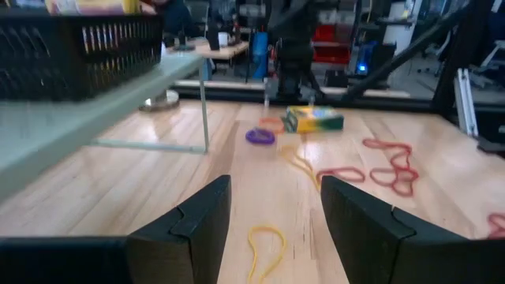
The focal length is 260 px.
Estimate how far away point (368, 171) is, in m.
0.376
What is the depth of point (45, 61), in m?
0.151
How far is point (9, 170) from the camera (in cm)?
10.4
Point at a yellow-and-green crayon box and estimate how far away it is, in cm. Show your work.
Location: (308, 118)
Endpoints: (286, 119), (343, 119)
Size in the image = 343 - 286 = 57 px
Physical size ~ 11.2 cm
Distance = focal length * physical size / size in the image = 260 * 11.2 / 57 = 51.1 cm
